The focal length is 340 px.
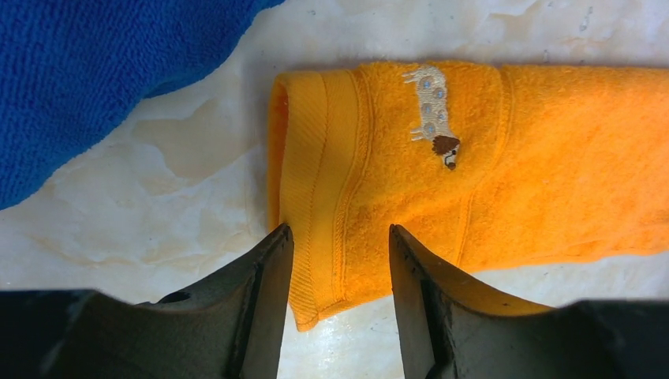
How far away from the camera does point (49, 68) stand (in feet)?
0.23

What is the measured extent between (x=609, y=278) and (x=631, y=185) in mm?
106

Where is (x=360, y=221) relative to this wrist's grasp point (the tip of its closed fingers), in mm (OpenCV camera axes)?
(9, -5, 6)

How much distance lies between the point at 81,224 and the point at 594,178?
0.863ft

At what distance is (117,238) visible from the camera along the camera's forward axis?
0.443 ft

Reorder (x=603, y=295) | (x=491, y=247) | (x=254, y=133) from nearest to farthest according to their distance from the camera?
(x=254, y=133) → (x=491, y=247) → (x=603, y=295)

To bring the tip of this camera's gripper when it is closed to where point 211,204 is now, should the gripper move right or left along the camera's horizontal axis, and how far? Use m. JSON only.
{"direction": "left", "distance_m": 0.054}

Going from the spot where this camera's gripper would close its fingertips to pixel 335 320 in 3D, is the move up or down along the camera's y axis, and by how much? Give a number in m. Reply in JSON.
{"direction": "down", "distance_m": 0.056}

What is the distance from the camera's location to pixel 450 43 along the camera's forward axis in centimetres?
14.6

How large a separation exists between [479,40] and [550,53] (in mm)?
44

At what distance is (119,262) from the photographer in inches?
5.51

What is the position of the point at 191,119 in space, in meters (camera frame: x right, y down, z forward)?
(-0.055, -0.026, 0.126)

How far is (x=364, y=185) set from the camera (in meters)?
0.14

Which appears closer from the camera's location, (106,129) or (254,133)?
(106,129)

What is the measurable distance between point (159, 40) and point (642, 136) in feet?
0.81

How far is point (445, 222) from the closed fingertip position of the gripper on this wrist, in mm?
62

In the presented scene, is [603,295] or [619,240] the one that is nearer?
[619,240]

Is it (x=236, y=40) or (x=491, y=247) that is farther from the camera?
(x=491, y=247)

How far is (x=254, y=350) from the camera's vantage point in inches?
3.18

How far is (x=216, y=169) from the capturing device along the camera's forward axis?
137 mm

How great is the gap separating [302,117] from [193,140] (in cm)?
4.4

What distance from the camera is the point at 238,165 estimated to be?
0.456 ft

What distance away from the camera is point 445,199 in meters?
0.17

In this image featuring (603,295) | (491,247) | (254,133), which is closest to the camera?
(254,133)

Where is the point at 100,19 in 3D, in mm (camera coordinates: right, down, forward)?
(-49, -35, 69)

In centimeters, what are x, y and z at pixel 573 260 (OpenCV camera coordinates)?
(16.6, 5.1, 24.0)

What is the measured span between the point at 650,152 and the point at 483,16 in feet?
0.49
